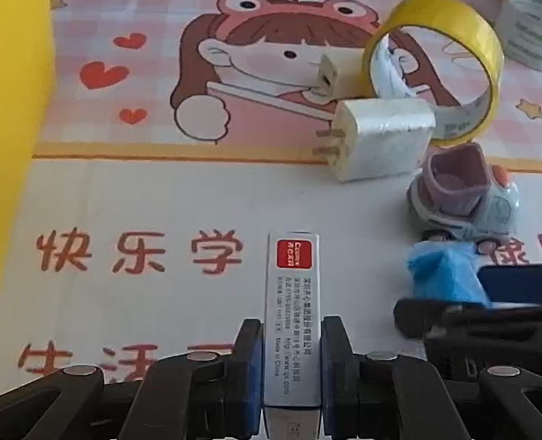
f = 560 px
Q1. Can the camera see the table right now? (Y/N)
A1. Y

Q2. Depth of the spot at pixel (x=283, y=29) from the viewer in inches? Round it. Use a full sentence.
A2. The camera sees the spot at pixel (x=283, y=29) at a depth of 17 in.

